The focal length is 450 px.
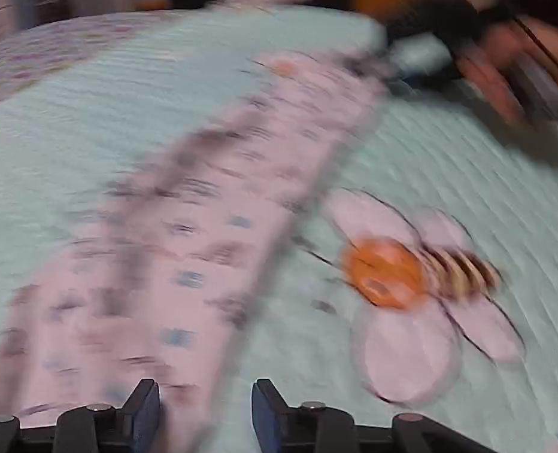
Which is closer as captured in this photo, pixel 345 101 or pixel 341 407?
pixel 341 407

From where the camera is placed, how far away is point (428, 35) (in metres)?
0.348

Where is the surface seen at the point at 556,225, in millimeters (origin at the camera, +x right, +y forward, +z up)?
(198, 273, 7)

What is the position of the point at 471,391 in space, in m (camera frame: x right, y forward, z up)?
(0.089, 0.178, -0.070)

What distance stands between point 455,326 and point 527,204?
14.4 cm

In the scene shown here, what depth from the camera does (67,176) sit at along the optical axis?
351 mm

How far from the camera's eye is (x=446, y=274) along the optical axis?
0.779ft

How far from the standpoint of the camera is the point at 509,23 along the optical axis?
293 millimetres

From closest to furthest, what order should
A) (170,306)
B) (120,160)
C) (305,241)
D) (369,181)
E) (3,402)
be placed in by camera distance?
(3,402) < (170,306) < (305,241) < (369,181) < (120,160)

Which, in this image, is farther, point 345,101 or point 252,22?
point 252,22

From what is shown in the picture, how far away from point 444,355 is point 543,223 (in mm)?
149

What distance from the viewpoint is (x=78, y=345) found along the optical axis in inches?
7.20

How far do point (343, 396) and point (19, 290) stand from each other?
19.9 centimetres

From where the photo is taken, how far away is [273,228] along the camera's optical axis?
27.1cm

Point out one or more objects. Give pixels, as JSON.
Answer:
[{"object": "printed garment", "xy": [188, 258]}]

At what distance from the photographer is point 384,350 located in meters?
0.198

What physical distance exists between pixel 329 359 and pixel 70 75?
628mm

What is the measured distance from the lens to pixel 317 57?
56.3cm
